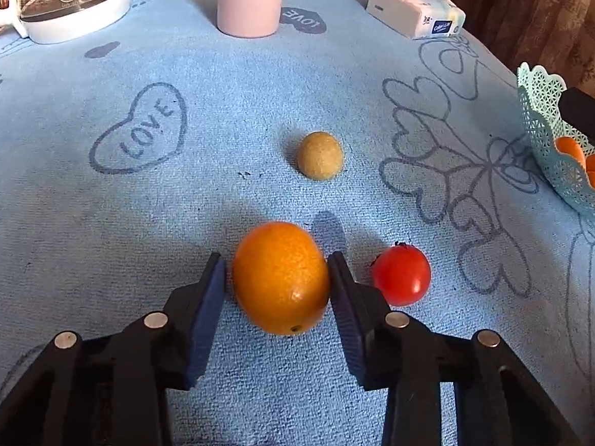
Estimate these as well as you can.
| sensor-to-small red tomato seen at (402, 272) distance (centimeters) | 12.2 |
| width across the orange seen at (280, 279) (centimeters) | 3.5 |
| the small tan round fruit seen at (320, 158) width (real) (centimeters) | 2.5 |
